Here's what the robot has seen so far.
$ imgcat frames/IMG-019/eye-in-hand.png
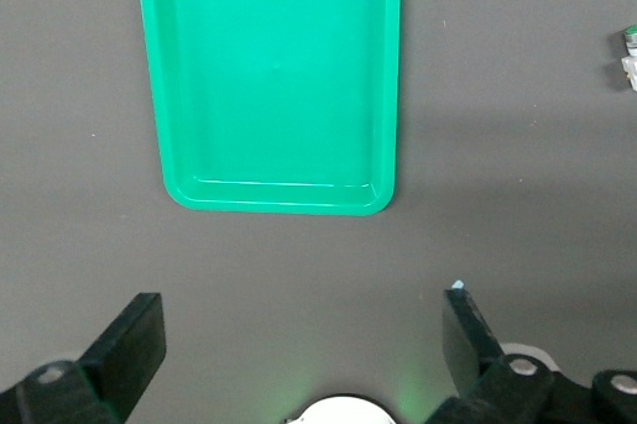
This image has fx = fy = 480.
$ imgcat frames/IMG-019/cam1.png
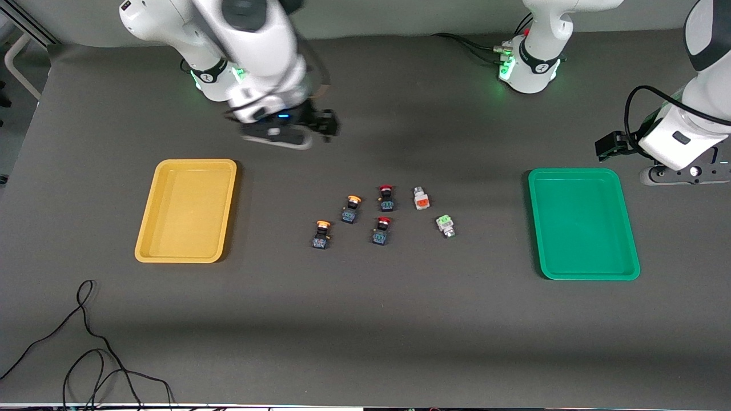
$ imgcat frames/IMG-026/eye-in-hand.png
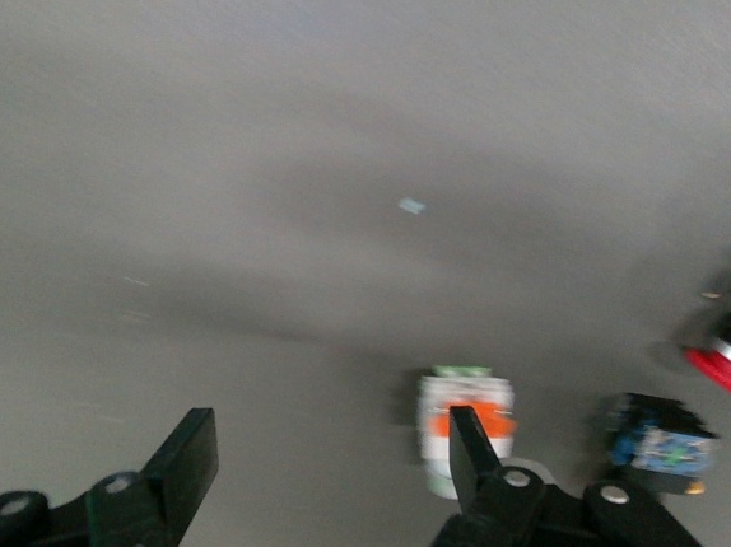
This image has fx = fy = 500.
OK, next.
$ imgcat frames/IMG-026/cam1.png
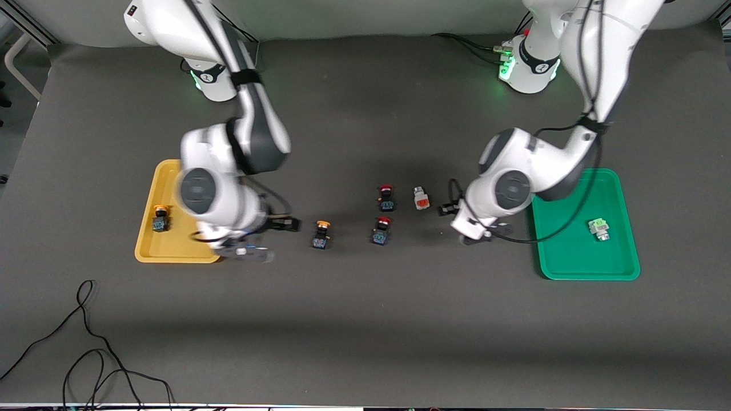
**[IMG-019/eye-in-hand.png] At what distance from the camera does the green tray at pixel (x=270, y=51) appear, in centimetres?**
Around 52.0 cm.

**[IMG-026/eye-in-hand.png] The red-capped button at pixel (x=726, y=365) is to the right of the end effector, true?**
Yes.

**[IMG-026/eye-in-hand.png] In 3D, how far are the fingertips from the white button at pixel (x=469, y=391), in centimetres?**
Around 8.7 cm.

